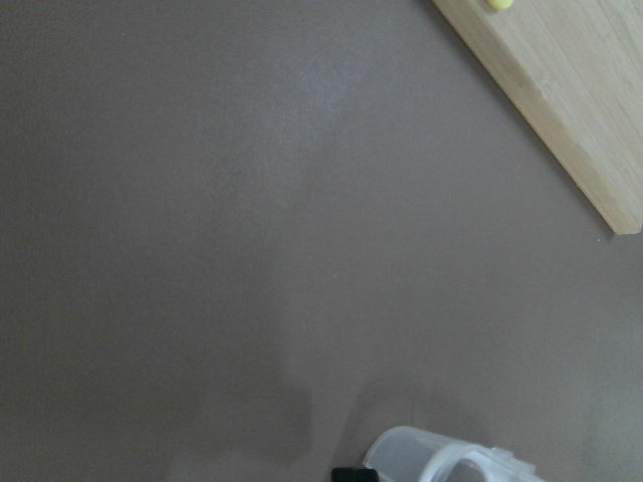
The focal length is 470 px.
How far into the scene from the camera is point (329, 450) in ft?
0.582

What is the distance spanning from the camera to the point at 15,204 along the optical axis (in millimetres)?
123

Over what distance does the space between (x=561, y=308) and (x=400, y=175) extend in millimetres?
151

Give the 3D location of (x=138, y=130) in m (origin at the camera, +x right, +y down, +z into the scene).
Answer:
(-0.056, -0.035, 0.143)

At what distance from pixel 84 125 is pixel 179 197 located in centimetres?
3.3

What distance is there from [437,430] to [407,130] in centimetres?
13.8

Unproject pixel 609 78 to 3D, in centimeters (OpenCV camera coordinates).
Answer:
(18.9, -10.9, 30.6)

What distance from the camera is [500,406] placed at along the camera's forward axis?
0.243 meters

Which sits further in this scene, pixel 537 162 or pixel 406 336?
pixel 537 162

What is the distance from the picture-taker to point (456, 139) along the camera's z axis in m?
0.235

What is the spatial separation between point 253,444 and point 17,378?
0.248ft

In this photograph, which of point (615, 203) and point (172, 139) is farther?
point (615, 203)

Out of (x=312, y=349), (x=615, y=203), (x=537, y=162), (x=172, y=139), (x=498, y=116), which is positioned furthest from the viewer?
(x=615, y=203)

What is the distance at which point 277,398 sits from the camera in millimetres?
166

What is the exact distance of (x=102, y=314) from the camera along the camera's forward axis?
13.4 cm

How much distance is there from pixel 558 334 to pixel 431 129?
0.153 metres

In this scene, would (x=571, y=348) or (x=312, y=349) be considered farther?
(x=571, y=348)

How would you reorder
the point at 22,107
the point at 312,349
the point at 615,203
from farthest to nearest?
1. the point at 615,203
2. the point at 312,349
3. the point at 22,107

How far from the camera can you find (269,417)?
164 millimetres

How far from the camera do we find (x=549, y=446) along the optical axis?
26.8 centimetres

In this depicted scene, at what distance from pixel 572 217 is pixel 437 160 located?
0.131 m

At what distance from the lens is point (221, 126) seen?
0.160 meters

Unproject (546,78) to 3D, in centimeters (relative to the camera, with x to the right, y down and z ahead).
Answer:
(12.4, -9.1, 25.8)
